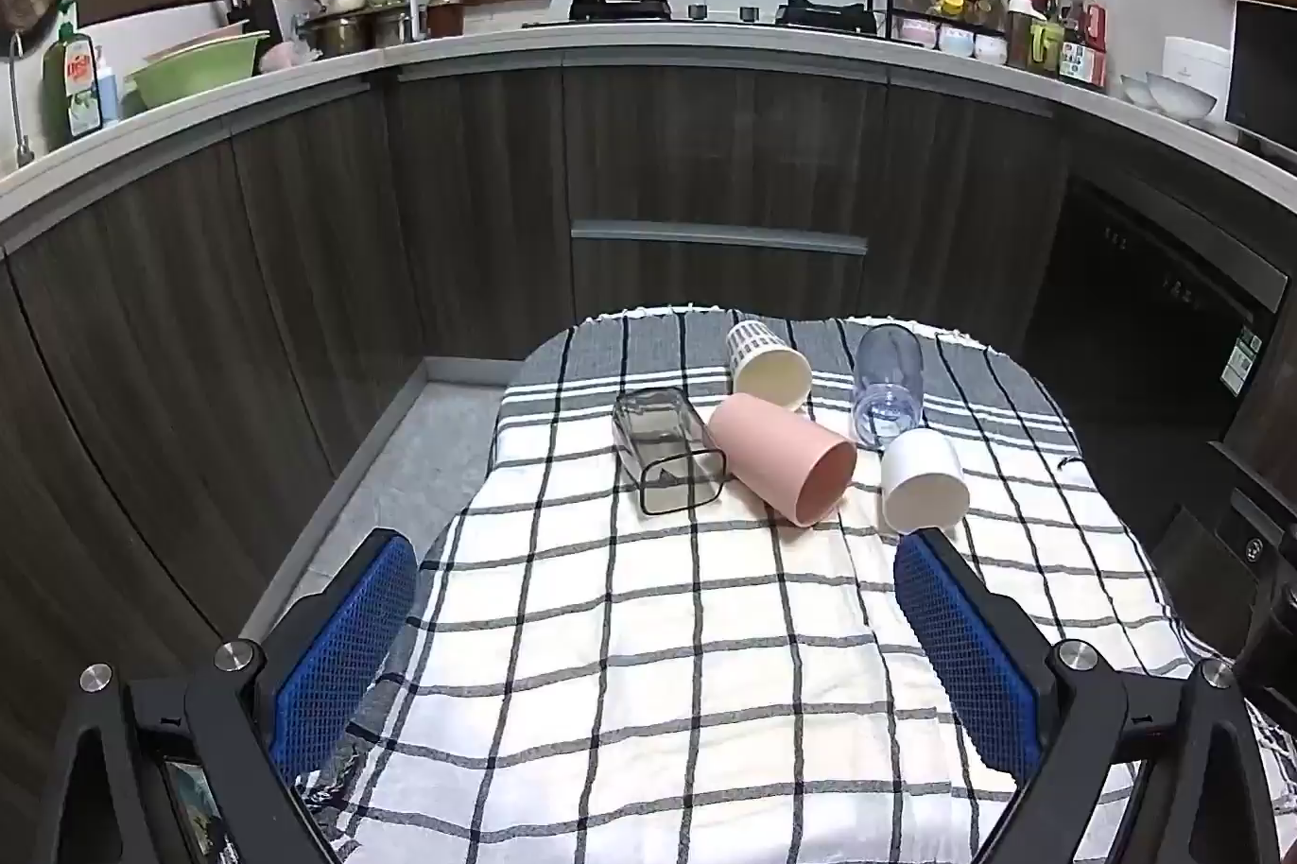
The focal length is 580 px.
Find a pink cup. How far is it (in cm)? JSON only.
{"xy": [801, 467], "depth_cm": 38.9}
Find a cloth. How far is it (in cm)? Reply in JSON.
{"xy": [685, 732], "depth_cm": 28.4}
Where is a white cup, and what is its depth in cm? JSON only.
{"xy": [926, 492], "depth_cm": 38.6}
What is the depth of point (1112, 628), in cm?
30.3
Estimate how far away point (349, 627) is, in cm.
7.7
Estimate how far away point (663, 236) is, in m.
1.122
